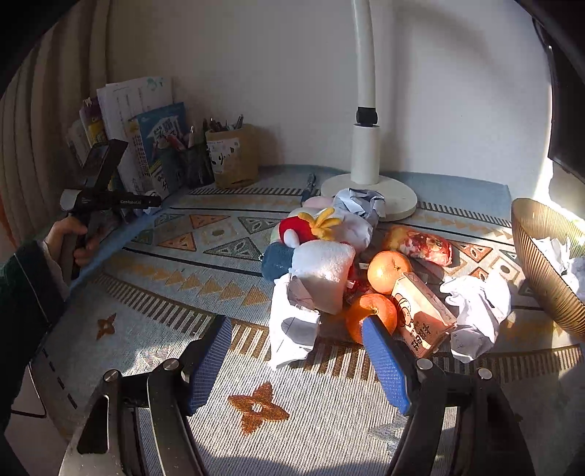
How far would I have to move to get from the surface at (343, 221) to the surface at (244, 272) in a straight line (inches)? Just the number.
4.6

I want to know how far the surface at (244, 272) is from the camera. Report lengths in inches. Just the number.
9.4

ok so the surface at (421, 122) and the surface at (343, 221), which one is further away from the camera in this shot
surface at (421, 122)

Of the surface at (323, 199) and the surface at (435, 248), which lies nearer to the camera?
surface at (435, 248)

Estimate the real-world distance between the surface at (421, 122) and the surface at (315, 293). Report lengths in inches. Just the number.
14.9

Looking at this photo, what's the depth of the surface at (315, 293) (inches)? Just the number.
6.9

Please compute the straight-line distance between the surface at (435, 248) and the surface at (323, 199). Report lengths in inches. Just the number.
6.0

